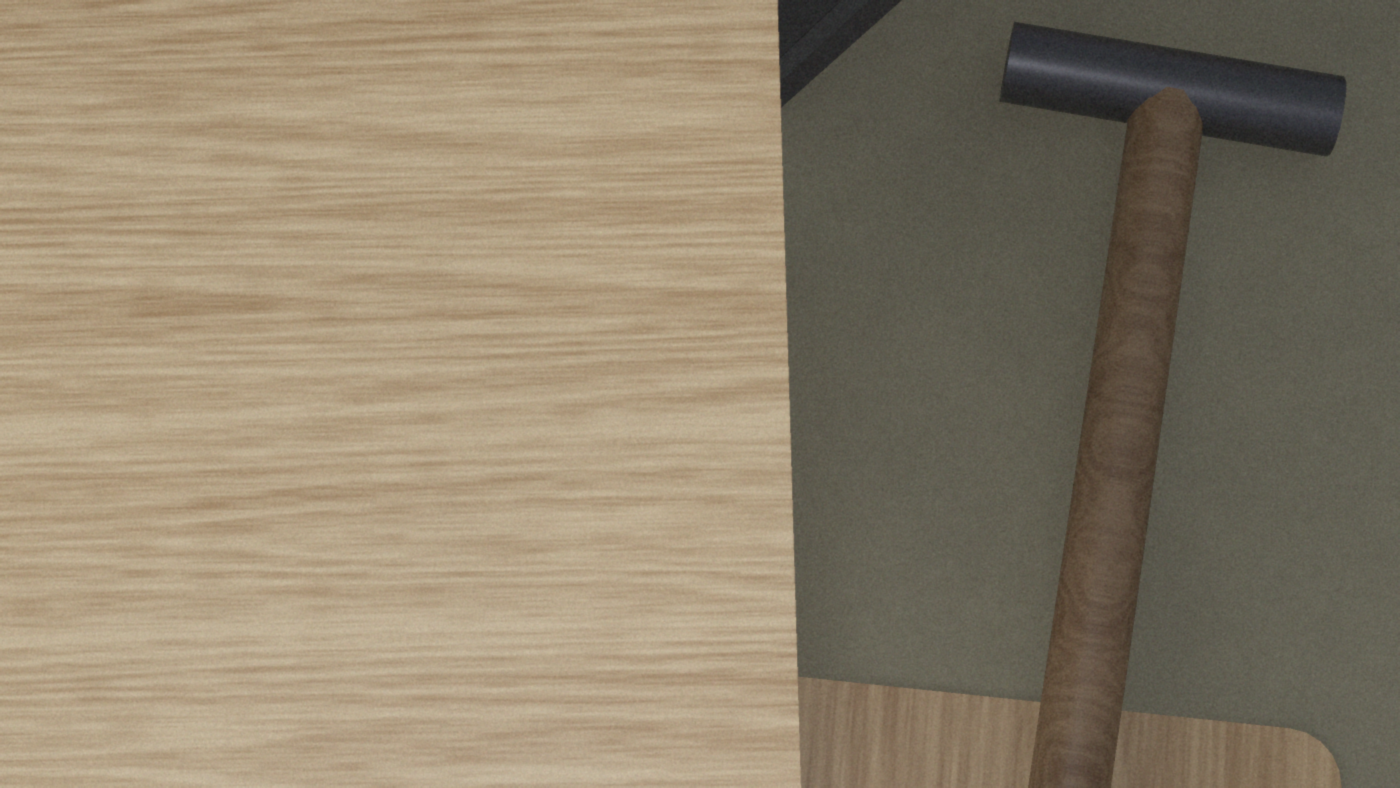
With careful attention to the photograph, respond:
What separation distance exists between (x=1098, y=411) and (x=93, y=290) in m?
0.395

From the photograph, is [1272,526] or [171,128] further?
[1272,526]

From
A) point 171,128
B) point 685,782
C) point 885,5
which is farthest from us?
point 885,5

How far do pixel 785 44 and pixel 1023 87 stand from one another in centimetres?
8.9

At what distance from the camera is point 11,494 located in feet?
1.427

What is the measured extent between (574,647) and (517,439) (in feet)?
0.131

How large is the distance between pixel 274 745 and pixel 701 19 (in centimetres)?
15.8

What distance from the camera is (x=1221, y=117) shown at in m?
0.789

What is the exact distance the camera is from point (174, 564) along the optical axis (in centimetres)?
43.1

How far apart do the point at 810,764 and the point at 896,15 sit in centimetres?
25.9

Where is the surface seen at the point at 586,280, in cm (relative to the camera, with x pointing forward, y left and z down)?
(44.5, 2.1, -2.1)

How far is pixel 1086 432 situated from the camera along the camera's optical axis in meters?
0.762

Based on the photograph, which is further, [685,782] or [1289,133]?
[1289,133]

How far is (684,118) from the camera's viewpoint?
0.454m

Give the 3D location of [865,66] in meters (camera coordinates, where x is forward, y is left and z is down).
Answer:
(0.820, -0.056, -0.112)

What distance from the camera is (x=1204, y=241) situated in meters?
0.800

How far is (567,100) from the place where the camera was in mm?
455

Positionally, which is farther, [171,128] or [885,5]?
[885,5]

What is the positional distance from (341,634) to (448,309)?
6.3 centimetres

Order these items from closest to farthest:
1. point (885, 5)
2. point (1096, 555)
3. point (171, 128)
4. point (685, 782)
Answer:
point (685, 782)
point (171, 128)
point (885, 5)
point (1096, 555)

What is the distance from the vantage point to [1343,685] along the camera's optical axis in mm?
758

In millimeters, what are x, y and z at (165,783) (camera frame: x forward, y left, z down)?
(420, 93, 68)

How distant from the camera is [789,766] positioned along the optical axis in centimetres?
41.9
